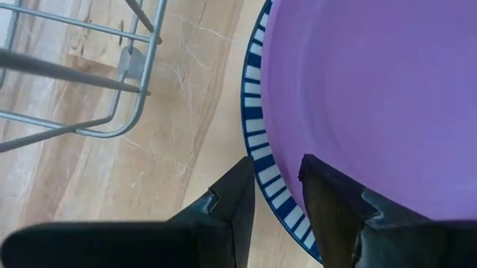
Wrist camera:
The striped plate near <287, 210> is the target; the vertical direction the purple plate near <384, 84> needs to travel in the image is down.
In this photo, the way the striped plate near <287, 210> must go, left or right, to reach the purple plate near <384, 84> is right.
